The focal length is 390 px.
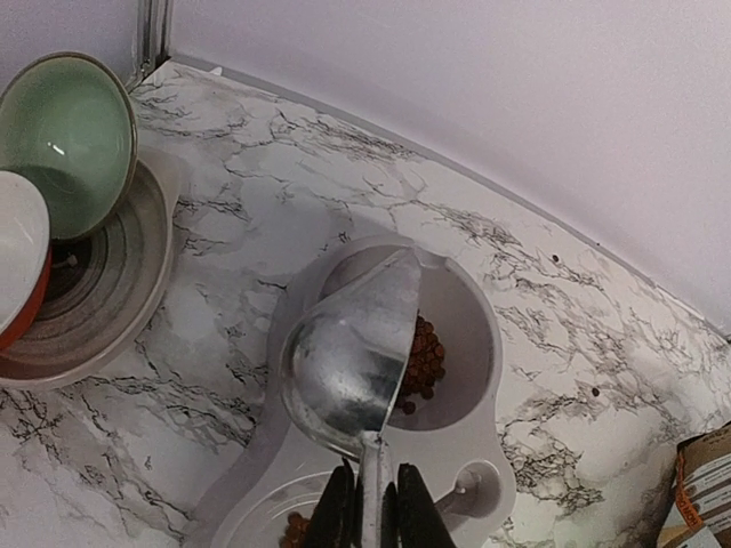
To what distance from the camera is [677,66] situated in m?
0.275

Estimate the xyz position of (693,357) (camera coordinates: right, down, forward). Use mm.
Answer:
(523, 124, 469)

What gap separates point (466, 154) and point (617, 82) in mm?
200

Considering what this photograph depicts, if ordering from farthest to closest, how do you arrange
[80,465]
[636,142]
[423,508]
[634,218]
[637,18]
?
[634,218] → [636,142] → [637,18] → [80,465] → [423,508]

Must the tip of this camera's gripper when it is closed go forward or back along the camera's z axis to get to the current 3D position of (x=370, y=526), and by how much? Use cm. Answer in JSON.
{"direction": "back", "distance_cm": 2.4}

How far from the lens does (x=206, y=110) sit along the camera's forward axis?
32.0 cm

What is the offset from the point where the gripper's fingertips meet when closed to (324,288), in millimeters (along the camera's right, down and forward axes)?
(-29, -49, 129)

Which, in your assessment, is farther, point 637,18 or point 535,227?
point 535,227

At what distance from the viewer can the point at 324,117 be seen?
1.230 feet

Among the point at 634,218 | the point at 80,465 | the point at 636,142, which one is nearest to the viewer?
the point at 80,465

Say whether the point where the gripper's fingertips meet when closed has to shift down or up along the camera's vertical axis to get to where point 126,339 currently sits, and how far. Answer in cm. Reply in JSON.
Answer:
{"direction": "up", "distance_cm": 2.0}

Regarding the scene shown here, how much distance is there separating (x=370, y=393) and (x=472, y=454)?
134 millimetres

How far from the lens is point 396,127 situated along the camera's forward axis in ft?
1.356

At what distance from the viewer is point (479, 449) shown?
20.8 centimetres

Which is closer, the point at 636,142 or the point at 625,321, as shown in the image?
the point at 636,142

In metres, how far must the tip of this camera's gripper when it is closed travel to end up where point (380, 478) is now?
0.013

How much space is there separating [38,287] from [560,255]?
0.480 meters

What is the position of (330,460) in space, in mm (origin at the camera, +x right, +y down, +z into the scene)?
(-21, 88, 176)

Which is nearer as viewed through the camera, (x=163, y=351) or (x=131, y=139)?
(x=131, y=139)

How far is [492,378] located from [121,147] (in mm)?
277

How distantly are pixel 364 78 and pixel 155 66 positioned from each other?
249 millimetres

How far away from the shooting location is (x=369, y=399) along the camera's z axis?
0.106 meters

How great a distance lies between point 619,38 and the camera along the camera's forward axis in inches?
10.87

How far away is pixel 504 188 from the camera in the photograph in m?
0.459

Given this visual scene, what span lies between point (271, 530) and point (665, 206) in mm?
574

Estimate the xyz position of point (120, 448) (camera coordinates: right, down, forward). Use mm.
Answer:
(-147, 97, 177)

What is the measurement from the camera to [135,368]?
0.202m
